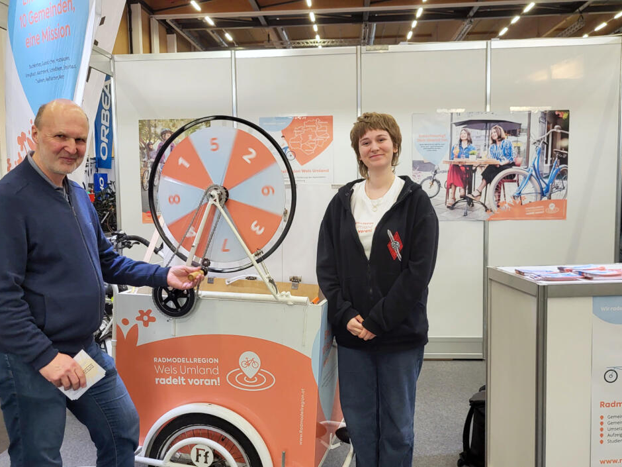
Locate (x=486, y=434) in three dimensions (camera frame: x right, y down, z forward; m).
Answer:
(0.78, 0.89, 1.98)

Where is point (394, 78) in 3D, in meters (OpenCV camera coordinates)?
(0.63, -1.17, 3.36)

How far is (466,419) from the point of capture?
2.24 metres

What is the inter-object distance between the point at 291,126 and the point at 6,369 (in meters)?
2.58

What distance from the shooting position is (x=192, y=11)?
6997 mm

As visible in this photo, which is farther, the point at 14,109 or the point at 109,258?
the point at 14,109

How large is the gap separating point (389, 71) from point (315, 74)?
1.84 ft

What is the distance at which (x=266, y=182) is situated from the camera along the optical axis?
1673mm

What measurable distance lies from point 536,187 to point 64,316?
3242mm

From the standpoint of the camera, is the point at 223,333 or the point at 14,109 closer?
the point at 223,333

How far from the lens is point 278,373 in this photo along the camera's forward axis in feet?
5.41

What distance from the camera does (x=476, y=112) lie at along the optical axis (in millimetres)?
3349

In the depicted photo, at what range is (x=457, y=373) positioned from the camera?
3.27 meters

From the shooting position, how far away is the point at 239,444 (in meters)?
1.69

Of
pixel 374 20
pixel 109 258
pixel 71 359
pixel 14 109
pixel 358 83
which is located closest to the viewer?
pixel 71 359

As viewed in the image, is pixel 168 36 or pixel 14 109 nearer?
pixel 14 109

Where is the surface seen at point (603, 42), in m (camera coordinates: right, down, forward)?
(2.13, -1.39, 3.26)

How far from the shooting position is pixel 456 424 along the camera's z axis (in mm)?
2555

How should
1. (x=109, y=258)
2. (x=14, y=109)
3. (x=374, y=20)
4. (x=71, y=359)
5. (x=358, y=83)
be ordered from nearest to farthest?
(x=71, y=359) → (x=109, y=258) → (x=14, y=109) → (x=358, y=83) → (x=374, y=20)

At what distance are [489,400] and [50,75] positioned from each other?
93.8 inches

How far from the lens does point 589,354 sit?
1544mm

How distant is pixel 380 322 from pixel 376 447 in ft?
1.72

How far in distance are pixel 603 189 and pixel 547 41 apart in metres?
1.18
